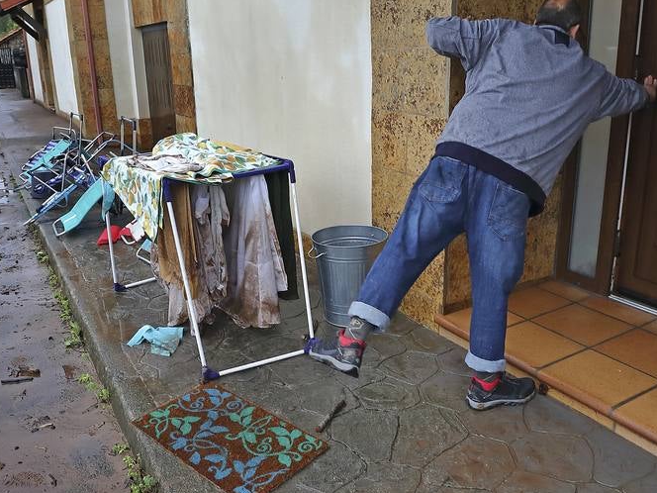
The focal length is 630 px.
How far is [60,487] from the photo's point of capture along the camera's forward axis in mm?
3025

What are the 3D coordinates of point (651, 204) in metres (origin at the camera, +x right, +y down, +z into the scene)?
(1.80, -0.24, 3.60)

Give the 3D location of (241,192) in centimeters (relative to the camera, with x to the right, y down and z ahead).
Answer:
(-54, -34, 385)

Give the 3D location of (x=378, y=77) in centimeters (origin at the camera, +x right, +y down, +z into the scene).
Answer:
(31, -107, 398)

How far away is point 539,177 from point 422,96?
1.02 metres

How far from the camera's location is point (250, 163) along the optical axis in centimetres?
377

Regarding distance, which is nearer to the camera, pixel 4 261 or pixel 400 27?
pixel 400 27

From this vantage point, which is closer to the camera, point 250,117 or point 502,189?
point 502,189

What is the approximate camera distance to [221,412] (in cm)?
321

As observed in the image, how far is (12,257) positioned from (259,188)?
155 inches

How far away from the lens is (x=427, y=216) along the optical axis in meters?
2.97

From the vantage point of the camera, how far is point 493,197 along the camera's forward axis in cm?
285

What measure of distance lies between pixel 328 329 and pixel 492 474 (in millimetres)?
1662

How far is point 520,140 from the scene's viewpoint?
9.20ft

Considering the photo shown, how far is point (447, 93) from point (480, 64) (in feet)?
1.53

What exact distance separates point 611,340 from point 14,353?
12.7 feet

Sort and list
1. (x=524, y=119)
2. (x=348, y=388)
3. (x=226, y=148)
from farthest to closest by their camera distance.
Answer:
1. (x=226, y=148)
2. (x=348, y=388)
3. (x=524, y=119)

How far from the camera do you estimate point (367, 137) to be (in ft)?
14.0

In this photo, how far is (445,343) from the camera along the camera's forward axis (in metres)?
3.77

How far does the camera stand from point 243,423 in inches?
122

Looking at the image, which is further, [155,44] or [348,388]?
[155,44]

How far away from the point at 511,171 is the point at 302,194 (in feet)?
8.82

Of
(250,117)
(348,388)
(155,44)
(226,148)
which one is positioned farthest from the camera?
(155,44)
